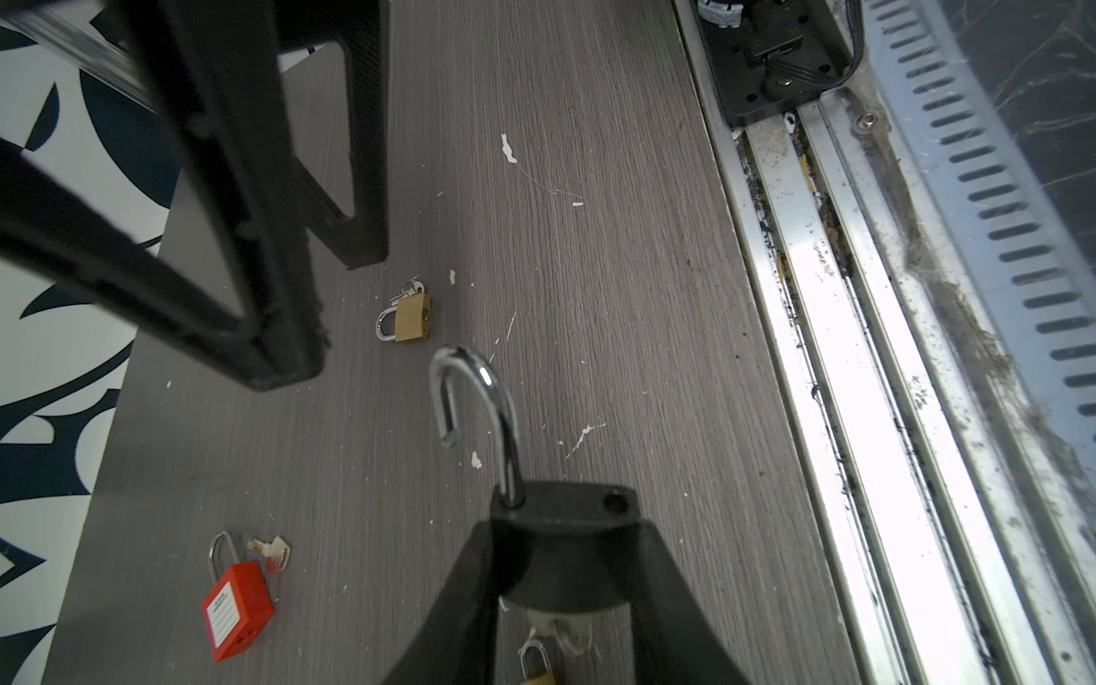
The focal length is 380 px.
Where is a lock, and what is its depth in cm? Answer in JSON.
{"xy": [237, 607], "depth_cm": 28.2}
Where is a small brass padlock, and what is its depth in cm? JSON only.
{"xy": [409, 307], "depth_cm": 31.0}
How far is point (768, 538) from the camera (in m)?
0.19
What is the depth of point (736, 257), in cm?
23.2
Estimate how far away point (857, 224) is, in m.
0.21
